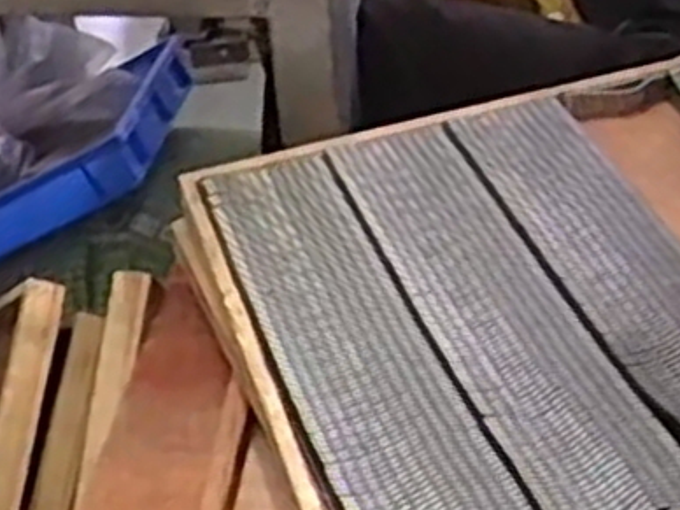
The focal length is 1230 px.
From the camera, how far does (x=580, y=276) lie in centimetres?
76.4

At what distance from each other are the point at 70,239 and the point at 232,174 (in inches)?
19.66

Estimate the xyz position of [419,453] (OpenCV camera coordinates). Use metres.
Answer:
(0.043, 0.108, 0.667)

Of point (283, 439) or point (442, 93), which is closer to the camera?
point (283, 439)

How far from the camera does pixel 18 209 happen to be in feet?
4.14

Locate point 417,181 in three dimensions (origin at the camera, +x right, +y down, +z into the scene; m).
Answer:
(0.054, -0.050, 0.851)

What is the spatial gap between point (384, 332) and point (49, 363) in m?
0.28

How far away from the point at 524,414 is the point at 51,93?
0.94 meters

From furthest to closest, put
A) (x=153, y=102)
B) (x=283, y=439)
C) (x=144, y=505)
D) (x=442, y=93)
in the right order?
(x=153, y=102) > (x=442, y=93) > (x=144, y=505) > (x=283, y=439)

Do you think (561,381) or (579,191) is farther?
(579,191)

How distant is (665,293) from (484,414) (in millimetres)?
151

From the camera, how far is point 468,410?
2.249 feet

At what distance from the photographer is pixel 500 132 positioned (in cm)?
88.4

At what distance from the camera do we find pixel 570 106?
0.92m

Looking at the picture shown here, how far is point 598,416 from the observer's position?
67.8 cm

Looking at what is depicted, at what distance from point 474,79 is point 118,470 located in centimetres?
44.0

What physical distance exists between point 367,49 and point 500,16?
0.11 metres

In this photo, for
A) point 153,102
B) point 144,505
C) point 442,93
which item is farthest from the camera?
point 153,102

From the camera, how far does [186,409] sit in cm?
82.4

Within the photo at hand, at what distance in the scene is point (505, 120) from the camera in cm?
89.1

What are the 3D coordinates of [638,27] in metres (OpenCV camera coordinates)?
(0.253, -0.193, 1.046)

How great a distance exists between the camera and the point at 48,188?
1247 mm
